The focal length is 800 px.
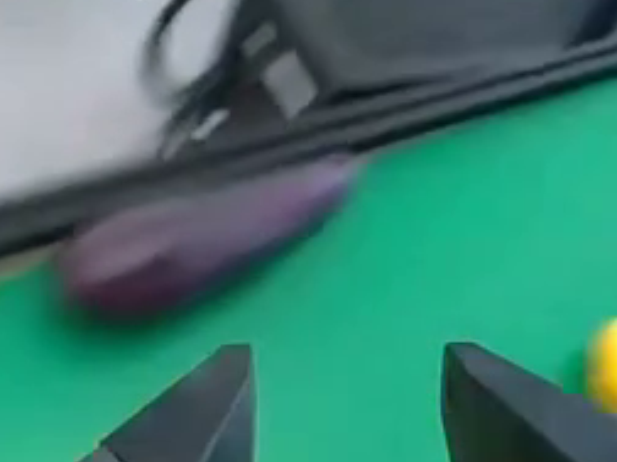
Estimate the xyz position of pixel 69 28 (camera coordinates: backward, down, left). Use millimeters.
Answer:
(-1616, -415, 490)

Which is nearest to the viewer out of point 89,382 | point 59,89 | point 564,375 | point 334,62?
point 89,382

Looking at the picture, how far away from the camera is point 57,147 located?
142.0 centimetres

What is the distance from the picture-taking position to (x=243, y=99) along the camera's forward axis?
1.08m

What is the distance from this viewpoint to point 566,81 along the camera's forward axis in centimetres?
51.6

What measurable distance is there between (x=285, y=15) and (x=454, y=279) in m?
0.63

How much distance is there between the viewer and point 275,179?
1.134ft

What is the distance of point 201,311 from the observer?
32.9 centimetres

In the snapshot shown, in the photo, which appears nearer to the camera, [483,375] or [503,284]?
[483,375]

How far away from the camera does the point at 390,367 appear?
13.68 inches

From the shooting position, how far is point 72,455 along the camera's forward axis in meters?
0.27

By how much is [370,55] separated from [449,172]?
529 mm

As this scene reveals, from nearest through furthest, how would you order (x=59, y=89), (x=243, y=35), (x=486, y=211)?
(x=486, y=211) → (x=243, y=35) → (x=59, y=89)

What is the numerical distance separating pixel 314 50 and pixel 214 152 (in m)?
0.59

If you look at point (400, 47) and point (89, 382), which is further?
point (400, 47)

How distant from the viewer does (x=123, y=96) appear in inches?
61.16

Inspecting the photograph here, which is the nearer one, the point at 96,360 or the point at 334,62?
the point at 96,360

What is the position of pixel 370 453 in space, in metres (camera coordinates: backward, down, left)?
(-0.319, 0.090, -0.025)

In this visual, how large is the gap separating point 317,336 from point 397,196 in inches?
4.05

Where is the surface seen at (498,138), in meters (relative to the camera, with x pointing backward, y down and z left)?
(-0.474, -0.054, -0.111)

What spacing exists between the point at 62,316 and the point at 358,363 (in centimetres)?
12.6

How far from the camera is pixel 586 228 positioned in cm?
45.4

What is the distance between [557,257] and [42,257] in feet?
0.87
